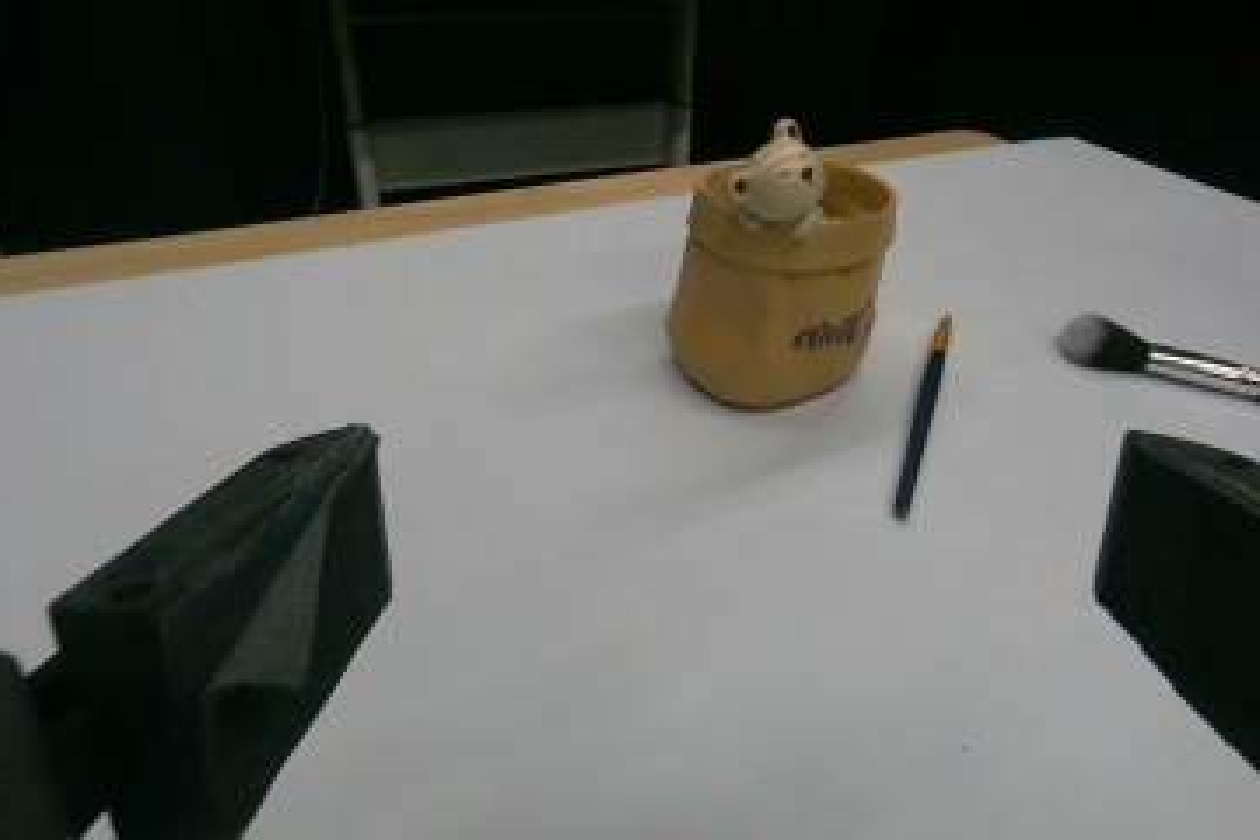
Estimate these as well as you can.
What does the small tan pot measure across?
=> 7.5 cm
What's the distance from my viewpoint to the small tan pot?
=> 27.2 cm
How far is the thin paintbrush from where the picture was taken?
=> 30.0 cm
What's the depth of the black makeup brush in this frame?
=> 32.6 cm
